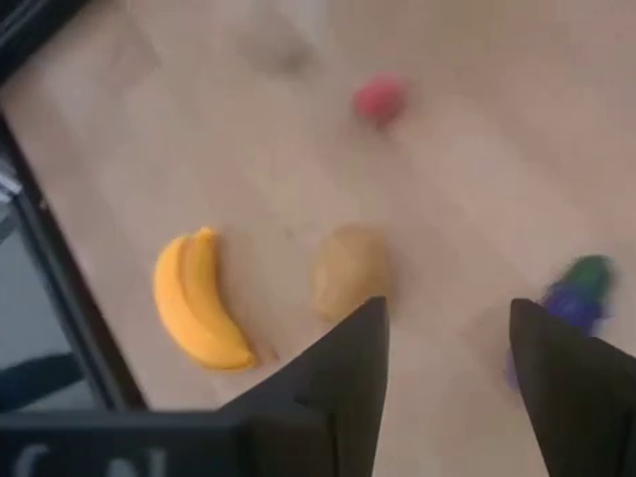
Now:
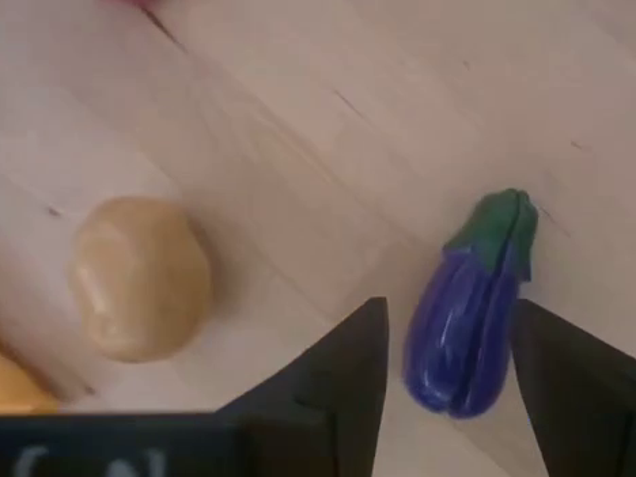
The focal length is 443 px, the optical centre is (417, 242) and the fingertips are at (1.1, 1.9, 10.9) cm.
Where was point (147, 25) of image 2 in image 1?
[379, 138]
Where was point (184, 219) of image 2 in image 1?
[381, 245]
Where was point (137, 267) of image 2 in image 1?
[353, 267]
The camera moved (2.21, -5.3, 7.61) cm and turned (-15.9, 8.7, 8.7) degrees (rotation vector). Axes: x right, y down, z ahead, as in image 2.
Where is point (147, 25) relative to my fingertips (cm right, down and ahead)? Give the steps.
Same point in image 1: (379, 138)
Lens distortion: small
Corrected for the turn = (379, 138) rotated by (15.9, -8.7, -8.7) degrees = (273, 4)
Parallax in x = 273 - 147 = 126 px
Pixels from centre = 273 - 417 = -144 px
Depth = (focal length × move right - pixels from centre × move ahead) / parallax = (443 × 2.21 - (-144) × 7.61) / 126 = (979.03 - (-1095.84)) / 126 = 2074.87 / 126 = 16.5 cm
Right of the camera ≈ -10.2 cm
Down from the camera ≈ -8.2 cm
From the fingertips = (right, down, depth) - fingertips = (-10.2, -8.2, 16.5) - (1.1, 1.9, 10.9) = (-11.3, -10.1, 5.6) cm
Would closing now pinch that exact spot? no
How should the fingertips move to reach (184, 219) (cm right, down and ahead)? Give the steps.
Same point in image 1: (381, 245)
Lens distortion: small
Corrected for the turn = (381, 245) rotated by (15.9, -8.7, -8.7) degrees = (300, 129)
Parallax in x = 300 - 184 = 116 px
Pixels from centre = 300 - 417 = -117 px
Depth = (focal length × move right - pixels from centre × move ahead) / parallax = (443 × 2.21 - (-117) × 7.61) / 116 = (979.03 - (-890.37)) / 116 = 1869.4 / 116 = 16.1 cm
Right of the camera = (x - centre x) × depth / focal length = (184 - 417) × 16.1 / 443 = -8.5 cm
Down from the camera = (y - centre y) × depth / focal length = (219 - 242) × 16.1 / 443 = -0.8 cm
From the fingertips = (right, down, depth) - fingertips = (-8.5, -0.8, 16.1) - (1.1, 1.9, 10.9) = (-9.6, -2.7, 5.2) cm
Would closing now pinch that exact spot? no
